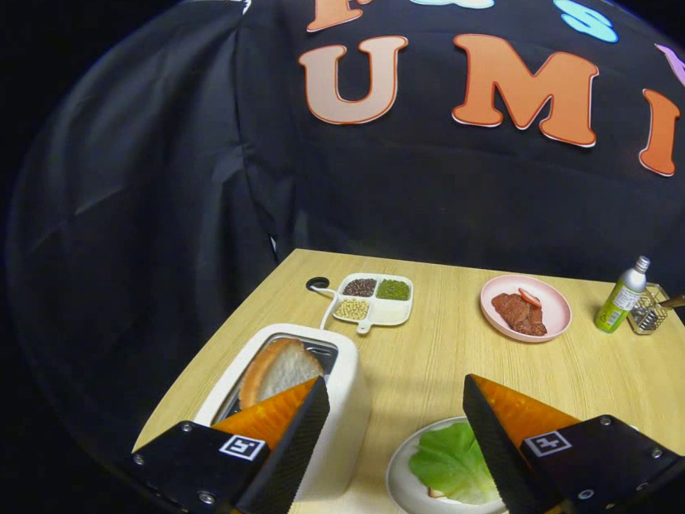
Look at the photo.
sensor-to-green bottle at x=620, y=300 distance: 0.304 m.
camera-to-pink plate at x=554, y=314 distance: 0.430 m.
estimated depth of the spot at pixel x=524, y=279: 0.521 m.
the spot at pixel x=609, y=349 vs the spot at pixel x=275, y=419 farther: The spot at pixel x=609, y=349.
